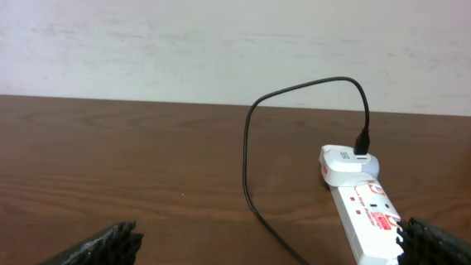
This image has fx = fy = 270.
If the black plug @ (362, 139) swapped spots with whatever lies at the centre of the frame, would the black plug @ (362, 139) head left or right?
Left.
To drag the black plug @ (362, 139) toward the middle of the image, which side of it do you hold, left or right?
Left.
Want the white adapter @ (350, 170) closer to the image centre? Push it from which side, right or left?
Right.
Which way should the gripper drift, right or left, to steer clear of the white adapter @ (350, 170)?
Left.
